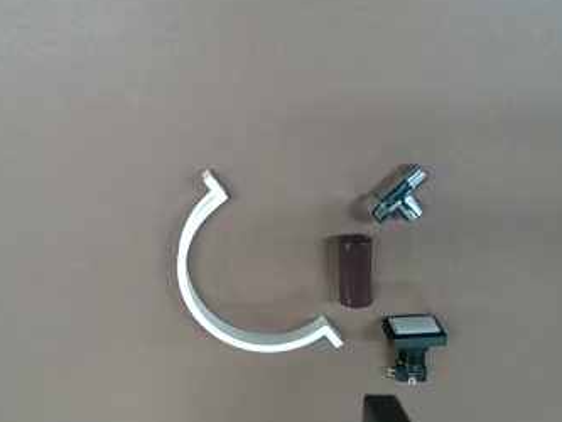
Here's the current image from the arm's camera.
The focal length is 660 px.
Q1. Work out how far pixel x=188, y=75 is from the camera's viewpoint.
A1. About 55.6 cm

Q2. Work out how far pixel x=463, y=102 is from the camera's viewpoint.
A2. About 58.7 cm

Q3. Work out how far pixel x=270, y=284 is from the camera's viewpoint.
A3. About 61.0 cm

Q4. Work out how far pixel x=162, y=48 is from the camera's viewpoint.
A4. About 54.7 cm

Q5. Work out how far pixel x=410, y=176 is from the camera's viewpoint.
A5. About 57.9 cm

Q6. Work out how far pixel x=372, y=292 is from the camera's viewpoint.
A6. About 62.2 cm

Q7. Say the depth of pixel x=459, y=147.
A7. About 59.7 cm

